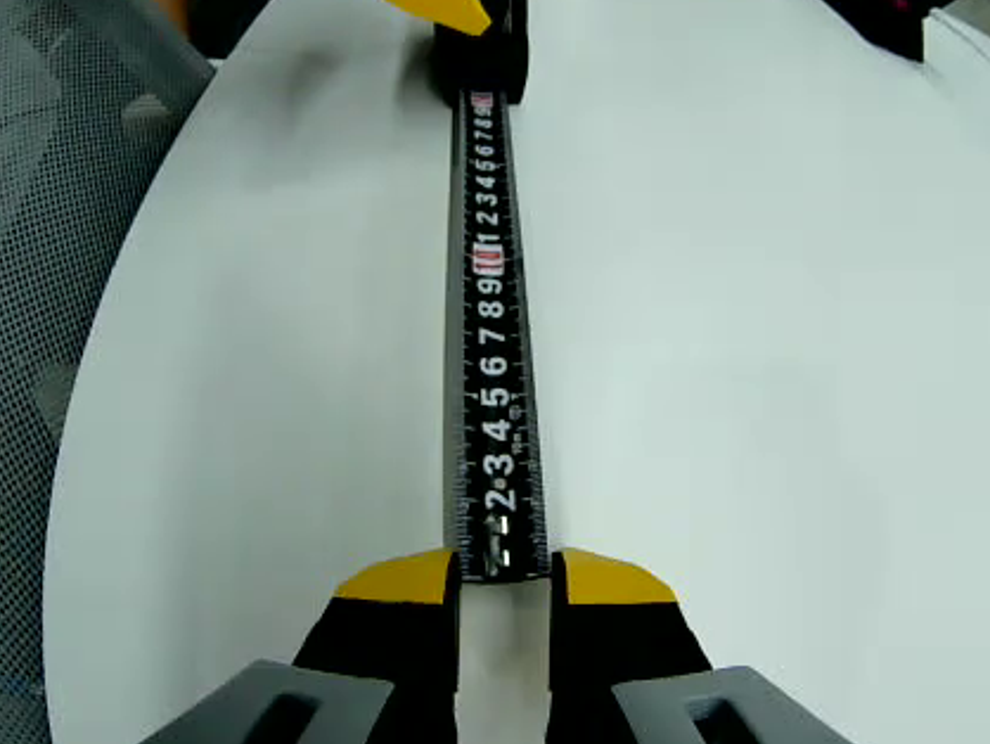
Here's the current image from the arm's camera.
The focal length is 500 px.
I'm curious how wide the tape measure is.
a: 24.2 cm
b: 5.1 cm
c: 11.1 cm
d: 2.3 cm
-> d: 2.3 cm
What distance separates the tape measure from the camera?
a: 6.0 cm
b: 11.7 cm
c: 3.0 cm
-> b: 11.7 cm
